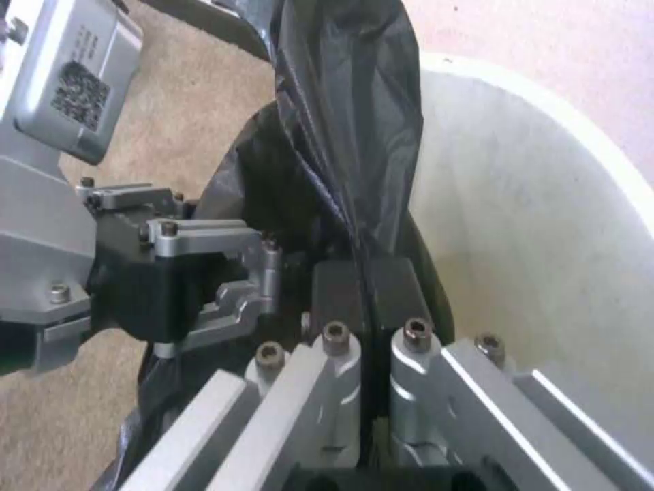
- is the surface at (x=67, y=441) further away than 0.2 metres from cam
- Yes
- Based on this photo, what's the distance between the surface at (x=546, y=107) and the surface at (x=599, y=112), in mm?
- About 256 millimetres, straight-line.
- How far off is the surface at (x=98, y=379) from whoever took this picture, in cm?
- Roughly 45.0 centimetres from the viewpoint.
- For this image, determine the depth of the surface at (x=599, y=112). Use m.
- Its depth is about 0.381 metres.
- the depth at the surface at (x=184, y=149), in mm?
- 606 millimetres or so.
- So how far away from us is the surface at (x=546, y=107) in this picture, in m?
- 0.205 metres.
